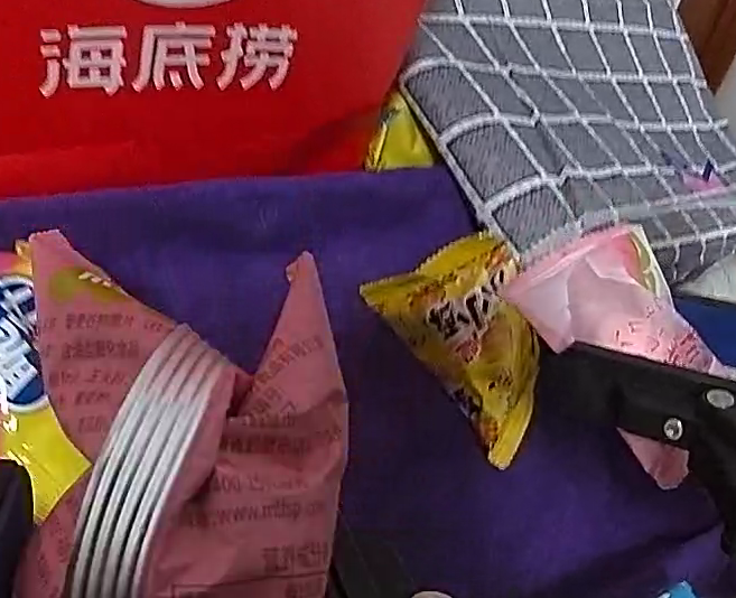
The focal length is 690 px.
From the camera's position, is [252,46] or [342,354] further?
[342,354]

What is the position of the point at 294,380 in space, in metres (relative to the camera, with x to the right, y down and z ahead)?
(-0.010, 0.011, 0.090)

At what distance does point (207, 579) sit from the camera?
71 millimetres

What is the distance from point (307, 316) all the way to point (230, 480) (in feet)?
0.091

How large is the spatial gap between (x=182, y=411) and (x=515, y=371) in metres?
0.202

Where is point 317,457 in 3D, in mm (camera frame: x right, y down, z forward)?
(-6, 20, 85)

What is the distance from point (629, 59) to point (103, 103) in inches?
15.36

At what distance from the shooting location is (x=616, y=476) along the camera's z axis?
283 mm

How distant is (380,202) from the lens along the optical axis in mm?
312

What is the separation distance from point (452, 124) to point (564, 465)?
161mm

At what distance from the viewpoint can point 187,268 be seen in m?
0.269

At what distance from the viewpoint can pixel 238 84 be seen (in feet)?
0.822

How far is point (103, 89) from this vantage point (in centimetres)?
22.2

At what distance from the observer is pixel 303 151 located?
0.295 metres

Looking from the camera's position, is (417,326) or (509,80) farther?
(509,80)

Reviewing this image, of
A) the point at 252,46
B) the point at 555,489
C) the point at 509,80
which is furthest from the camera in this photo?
the point at 509,80

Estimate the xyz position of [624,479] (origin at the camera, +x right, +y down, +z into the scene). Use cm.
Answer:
(11.7, 7.6, 28.2)

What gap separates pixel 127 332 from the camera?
92 millimetres

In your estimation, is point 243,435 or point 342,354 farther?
point 342,354

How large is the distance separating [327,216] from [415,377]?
7.9cm

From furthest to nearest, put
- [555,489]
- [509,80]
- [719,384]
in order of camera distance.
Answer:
[509,80], [555,489], [719,384]

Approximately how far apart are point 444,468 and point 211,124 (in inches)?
6.30

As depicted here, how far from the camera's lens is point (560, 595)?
240 mm
